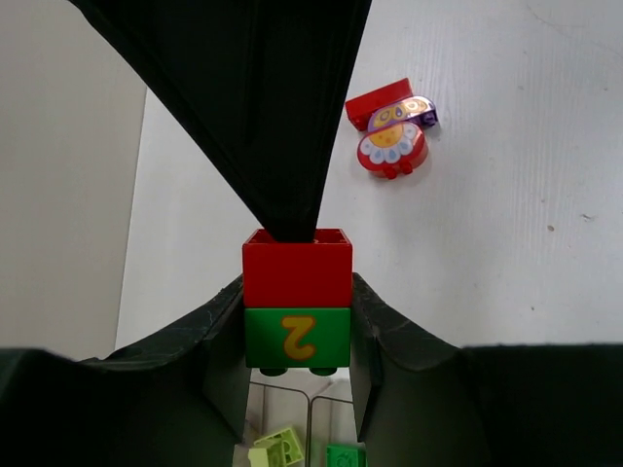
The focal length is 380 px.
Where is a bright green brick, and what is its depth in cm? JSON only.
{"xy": [286, 338], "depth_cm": 11.2}
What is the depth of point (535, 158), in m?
0.331
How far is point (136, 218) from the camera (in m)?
0.500
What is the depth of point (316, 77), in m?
0.095
